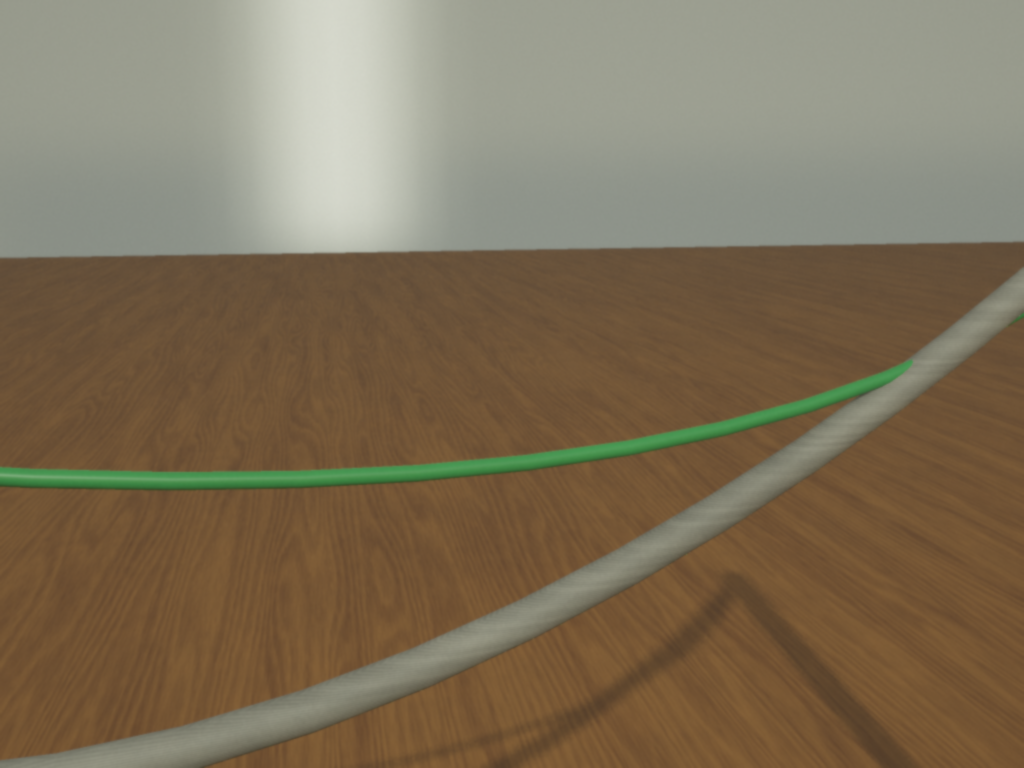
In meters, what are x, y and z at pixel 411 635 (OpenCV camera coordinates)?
(-0.065, 0.162, 0.717)

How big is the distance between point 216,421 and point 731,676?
0.844 metres

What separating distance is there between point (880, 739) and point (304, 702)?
44.2 cm

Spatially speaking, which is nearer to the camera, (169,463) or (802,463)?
(802,463)

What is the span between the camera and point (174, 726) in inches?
23.61

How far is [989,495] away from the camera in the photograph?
40.18 inches

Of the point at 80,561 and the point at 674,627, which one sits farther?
the point at 80,561

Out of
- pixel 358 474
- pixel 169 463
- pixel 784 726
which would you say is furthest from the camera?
pixel 169 463

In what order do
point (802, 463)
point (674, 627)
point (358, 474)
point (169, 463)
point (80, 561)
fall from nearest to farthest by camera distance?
point (358, 474)
point (802, 463)
point (674, 627)
point (80, 561)
point (169, 463)

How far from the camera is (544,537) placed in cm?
90.8

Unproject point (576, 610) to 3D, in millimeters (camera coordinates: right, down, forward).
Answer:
(14, 51, 250)

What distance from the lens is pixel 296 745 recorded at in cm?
57.9

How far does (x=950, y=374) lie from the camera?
1627 mm

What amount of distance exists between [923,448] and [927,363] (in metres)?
0.979

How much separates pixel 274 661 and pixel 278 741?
0.472 m

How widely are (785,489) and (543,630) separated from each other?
6.8 cm

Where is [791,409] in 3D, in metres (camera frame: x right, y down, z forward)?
(0.067, 0.006, 0.266)

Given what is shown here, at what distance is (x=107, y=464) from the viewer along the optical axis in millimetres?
1140

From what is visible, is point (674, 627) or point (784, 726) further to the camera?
point (674, 627)

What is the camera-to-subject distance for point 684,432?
0.256m

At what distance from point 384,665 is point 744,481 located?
9.4 cm

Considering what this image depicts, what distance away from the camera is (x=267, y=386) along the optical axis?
155.4 centimetres

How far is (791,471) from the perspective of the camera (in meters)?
0.266
